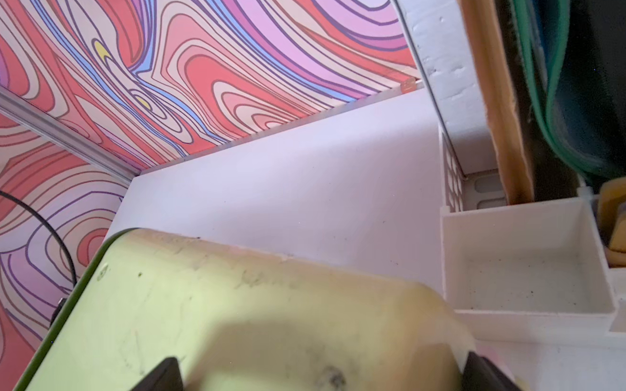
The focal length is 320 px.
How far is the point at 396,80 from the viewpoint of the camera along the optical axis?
44.8 centimetres

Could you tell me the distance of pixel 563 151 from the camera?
16.5cm

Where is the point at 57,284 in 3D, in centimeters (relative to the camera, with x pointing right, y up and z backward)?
(-56.7, -18.5, -74.4)

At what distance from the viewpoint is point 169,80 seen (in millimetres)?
565

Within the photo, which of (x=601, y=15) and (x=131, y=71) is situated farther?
(x=131, y=71)

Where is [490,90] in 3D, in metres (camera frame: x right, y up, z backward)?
(0.078, 0.043, -0.137)

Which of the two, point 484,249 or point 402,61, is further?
point 402,61

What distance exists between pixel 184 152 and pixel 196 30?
1.044ft

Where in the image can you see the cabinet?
(233, 304)

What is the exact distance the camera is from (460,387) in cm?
9.0

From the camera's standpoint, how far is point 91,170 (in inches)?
32.15

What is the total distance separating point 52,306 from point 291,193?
645 millimetres

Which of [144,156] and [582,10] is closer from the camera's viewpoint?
[582,10]

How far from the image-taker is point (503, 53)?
0.121m

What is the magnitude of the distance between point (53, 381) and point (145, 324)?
0.050m

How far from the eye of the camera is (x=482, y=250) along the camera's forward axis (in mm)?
252

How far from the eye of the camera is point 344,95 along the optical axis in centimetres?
49.4

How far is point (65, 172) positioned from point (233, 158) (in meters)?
0.465
